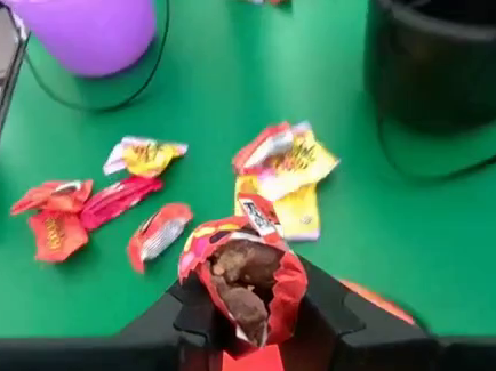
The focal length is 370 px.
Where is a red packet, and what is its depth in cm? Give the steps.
Pixel: (124, 194)
Edge pixels: (81, 220), (151, 178)
Span in the image = √((151 - 81)² + (220 - 178)²) = 82 px
True span ≈ 8.5 cm
Distance from the camera = focal length · true span / span in the image = 370 · 8.5 / 82 = 38.4 cm
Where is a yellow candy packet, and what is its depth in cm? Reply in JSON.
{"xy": [141, 155], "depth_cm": 39.1}
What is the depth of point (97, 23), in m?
0.41
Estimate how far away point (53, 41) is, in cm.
43.5
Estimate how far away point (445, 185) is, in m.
0.33
